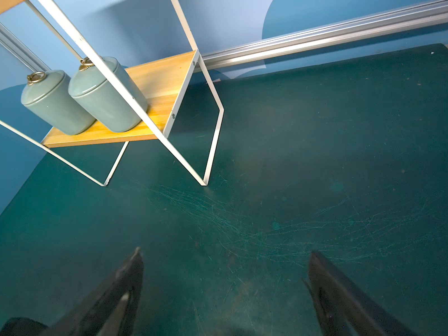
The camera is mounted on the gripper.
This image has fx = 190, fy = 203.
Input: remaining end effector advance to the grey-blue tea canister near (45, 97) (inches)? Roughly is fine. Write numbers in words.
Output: Nine inches
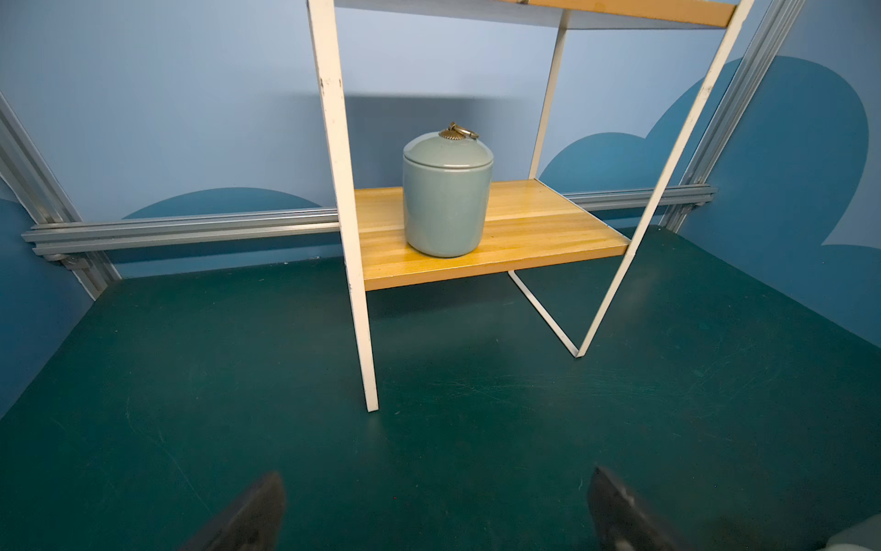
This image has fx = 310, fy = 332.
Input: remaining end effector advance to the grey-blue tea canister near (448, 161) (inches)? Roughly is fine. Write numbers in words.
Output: Seven inches
